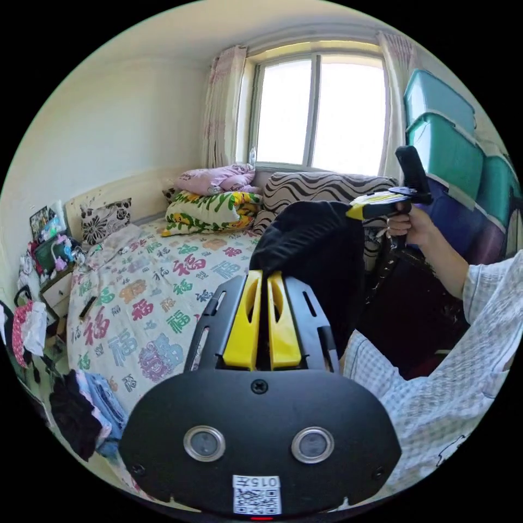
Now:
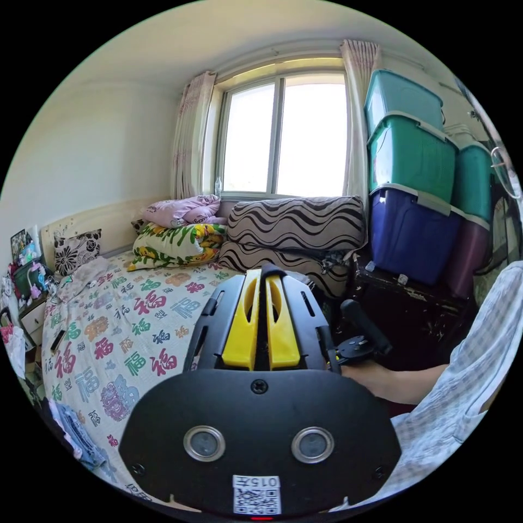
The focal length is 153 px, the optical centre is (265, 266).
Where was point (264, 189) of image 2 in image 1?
[300, 162]
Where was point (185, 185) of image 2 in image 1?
[218, 154]
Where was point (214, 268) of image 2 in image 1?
[249, 236]
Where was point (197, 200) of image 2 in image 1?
[233, 168]
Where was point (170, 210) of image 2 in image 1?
[207, 177]
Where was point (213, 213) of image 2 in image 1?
[249, 182]
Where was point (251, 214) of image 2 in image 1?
[290, 184]
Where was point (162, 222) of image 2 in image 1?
[197, 189]
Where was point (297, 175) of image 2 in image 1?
[333, 150]
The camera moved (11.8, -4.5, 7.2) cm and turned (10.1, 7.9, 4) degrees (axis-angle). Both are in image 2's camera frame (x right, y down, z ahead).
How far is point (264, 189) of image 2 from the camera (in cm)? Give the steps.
Same point in image 1: (300, 162)
Lens distortion: too large to triangulate
Depth ≈ 180.5 cm
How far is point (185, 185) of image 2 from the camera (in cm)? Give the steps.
Same point in image 1: (218, 154)
Lens distortion: too large to triangulate
Depth ≈ 190.9 cm
